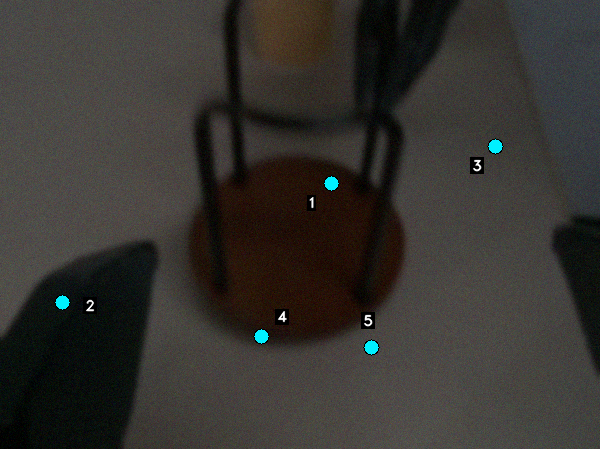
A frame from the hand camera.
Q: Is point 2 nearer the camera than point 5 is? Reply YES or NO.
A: YES
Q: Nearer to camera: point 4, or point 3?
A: point 4
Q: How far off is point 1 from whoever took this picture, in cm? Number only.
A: 34.7
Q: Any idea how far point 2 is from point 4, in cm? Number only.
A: 22.1
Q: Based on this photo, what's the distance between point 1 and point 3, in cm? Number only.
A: 11.4
